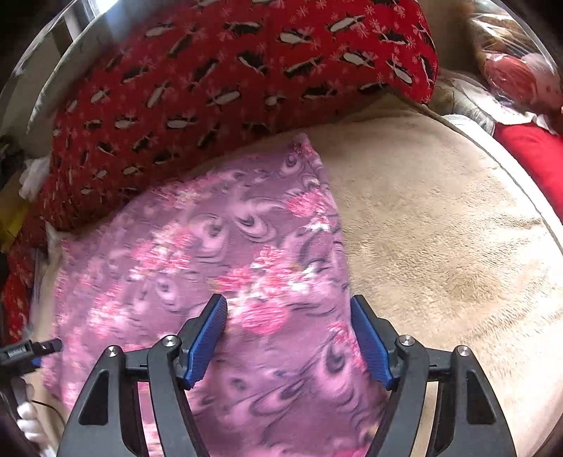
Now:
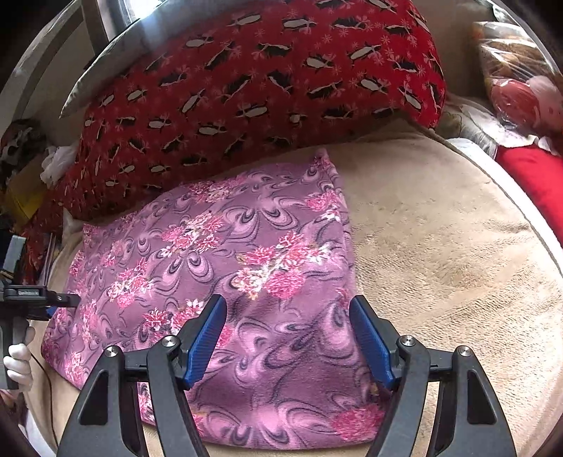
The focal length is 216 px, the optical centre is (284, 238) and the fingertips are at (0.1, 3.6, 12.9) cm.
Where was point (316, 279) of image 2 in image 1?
[302, 314]
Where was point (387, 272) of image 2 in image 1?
[387, 289]
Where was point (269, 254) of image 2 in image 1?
[243, 277]
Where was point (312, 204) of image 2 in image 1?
[293, 206]
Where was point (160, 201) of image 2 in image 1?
[128, 210]
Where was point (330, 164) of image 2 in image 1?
[313, 152]
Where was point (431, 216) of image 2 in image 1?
[436, 212]
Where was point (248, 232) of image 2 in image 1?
[218, 249]
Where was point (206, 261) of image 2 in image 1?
[174, 286]
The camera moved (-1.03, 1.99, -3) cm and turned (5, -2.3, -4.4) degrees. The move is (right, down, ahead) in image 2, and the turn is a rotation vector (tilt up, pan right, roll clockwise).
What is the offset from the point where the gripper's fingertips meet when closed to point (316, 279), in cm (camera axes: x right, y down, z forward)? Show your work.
Match in image 1: (302, 314)
Lens distortion: small
Without the rotation = (302, 314) rotated by (-5, 2.3, 4.4) degrees = (305, 338)
Disparity in y = 338 - 279 = 59 px
Pixels from centre = 338 - 238 = 100 px
Depth = (focal length · move down - pixels from centre · move ahead) / disparity = (216 · 1.99 - 100 · (-3)) / 59 = (429.84 - (-300)) / 59 = 729.84 / 59 = 12.4 cm
Right of the camera = (x - centre x) · depth / focal length = (316 - 284) · 12.4 / 216 = 1.8 cm
Down from the camera = (y - centre y) · depth / focal length = (279 - 238) · 12.4 / 216 = 2.4 cm
From the fingertips = (right, down, depth) - fingertips = (1.8, 2.4, 12.4) - (0.1, 3.6, 12.9) = (1.7, -1.2, -0.5) cm
Would the fingertips close on that exact spot? maybe
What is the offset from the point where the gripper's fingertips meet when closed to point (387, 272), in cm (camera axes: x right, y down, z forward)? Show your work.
Match in image 1: (387, 289)
Lens distortion: noticeable, but triangulation still works here
Without the rotation = (387, 289) rotated by (-5, 2.3, 4.4) degrees = (396, 319)
Disparity in y = 319 - 272 = 47 px
Pixels from centre = 319 - 238 = 81 px
Depth = (focal length · move down - pixels from centre · move ahead) / disparity = (216 · 1.99 - 81 · (-3)) / 47 = (429.84 - (-243)) / 47 = 672.84 / 47 = 14.3 cm
Right of the camera ≈ 7.5 cm
Down from the camera ≈ 2.5 cm
From the fingertips = (right, down, depth) - fingertips = (7.5, 2.5, 14.3) - (0.1, 3.6, 12.9) = (7.4, -1.1, 1.4) cm
Would the fingertips close on that exact spot? no
